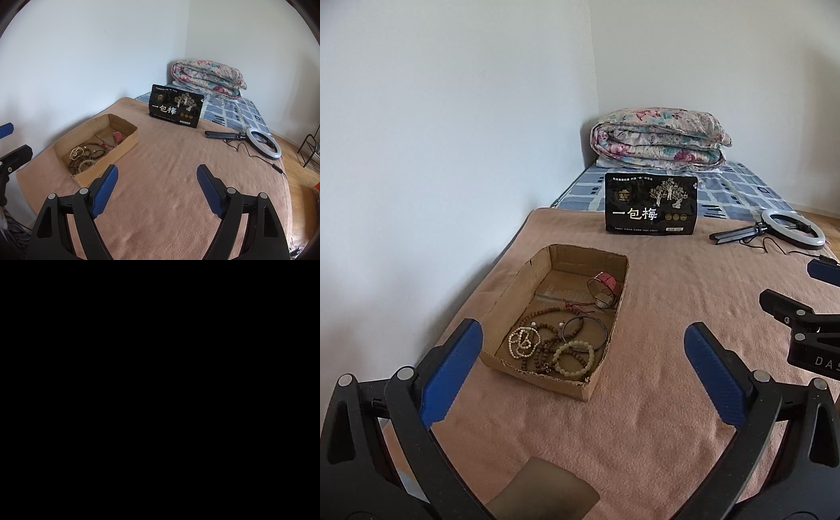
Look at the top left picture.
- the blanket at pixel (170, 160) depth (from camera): 38 centimetres
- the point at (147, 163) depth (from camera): 36 centimetres
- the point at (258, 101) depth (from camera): 117 centimetres
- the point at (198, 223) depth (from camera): 21 centimetres
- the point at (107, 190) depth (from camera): 9 centimetres
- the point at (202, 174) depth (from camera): 10 centimetres
